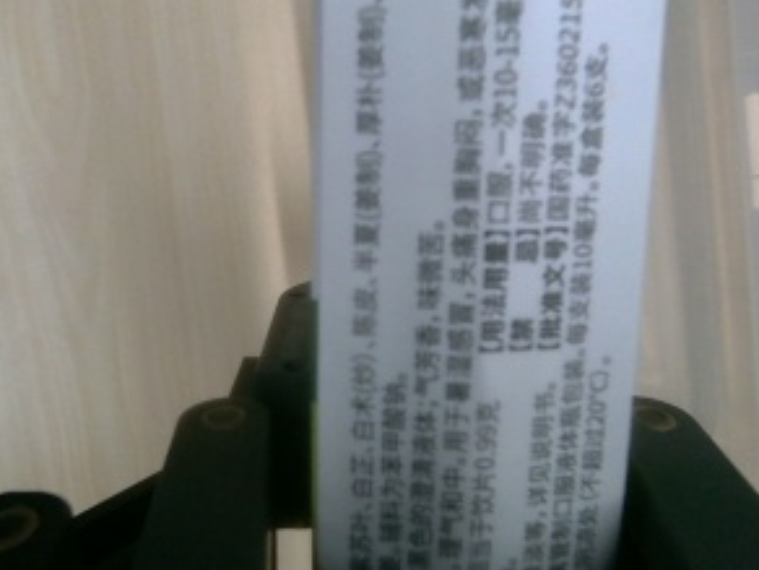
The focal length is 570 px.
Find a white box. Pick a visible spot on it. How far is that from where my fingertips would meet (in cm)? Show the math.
Where the fingertips would meet: at (394, 319), depth ~ 11.2 cm
White box: at (489, 222), depth ~ 5.7 cm
Forward = object depth - fingertip depth = 5.7 - 11.2 = -5.5 cm
Right of the fingertips ~ 0.5 cm
Down from the fingertips ~ -1.3 cm
Total distance = sqrt(forward**2 + right**2 + down**2) = sqrt((-5.5)**2 + 0.5**2 + (-1.3)**2) = 5.7 cm
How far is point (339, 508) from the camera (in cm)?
6.4
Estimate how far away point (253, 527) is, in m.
0.06
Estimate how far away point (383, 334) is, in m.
0.06
